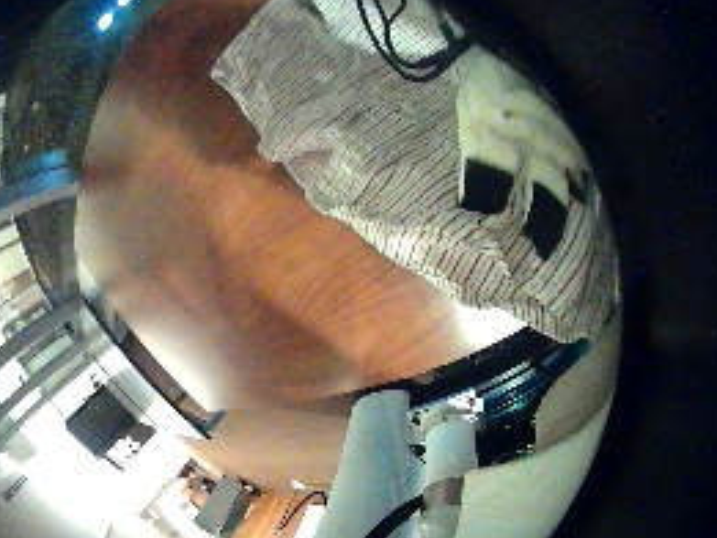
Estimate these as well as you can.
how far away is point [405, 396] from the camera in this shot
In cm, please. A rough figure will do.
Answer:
39 centimetres
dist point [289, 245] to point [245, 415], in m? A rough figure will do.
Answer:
2.26 metres
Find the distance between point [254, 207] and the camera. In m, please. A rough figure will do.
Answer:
0.19 metres
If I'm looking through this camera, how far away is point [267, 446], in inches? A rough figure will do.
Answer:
68 inches
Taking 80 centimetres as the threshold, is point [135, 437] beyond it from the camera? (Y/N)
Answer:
Y
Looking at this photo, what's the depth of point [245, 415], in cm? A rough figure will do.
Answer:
154 centimetres
